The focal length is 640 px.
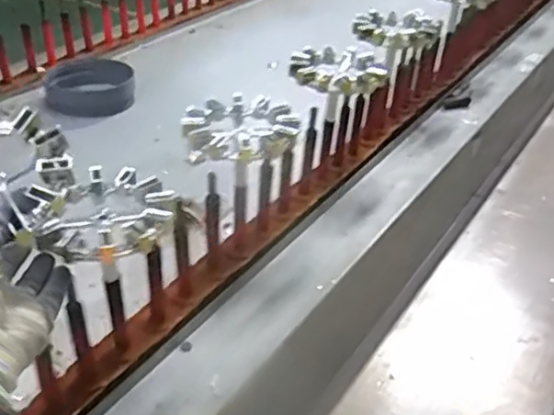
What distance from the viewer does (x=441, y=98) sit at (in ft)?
3.979

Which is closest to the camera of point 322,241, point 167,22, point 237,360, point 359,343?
point 237,360

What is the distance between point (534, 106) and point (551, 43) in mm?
148

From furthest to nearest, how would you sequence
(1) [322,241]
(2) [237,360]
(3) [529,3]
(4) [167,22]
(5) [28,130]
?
(3) [529,3], (4) [167,22], (1) [322,241], (2) [237,360], (5) [28,130]

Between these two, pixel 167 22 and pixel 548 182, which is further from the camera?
pixel 167 22

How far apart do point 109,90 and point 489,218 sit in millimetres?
739

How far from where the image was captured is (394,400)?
858 mm

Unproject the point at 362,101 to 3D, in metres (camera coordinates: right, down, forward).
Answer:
(0.124, -0.153, 0.954)

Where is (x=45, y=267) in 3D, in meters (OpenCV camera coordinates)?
(-0.191, 0.050, 0.518)

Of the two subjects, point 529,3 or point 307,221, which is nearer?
point 307,221

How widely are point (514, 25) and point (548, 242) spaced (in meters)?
0.613

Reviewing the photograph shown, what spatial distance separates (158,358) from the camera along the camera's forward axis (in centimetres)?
66.1

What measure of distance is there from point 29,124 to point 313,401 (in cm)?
52.8

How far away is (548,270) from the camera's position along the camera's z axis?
1.102 m

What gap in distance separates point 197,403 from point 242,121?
0.314 metres

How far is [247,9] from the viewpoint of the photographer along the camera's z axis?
1.652 meters

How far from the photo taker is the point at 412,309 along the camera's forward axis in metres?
1.009

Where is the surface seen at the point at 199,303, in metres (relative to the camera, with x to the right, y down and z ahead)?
(-0.087, 0.108, 0.710)

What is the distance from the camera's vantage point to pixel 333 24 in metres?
1.672

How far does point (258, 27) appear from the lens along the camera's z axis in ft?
5.197

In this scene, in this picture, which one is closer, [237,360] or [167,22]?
[237,360]

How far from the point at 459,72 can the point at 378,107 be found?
1.068ft

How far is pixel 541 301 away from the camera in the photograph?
40.82 inches
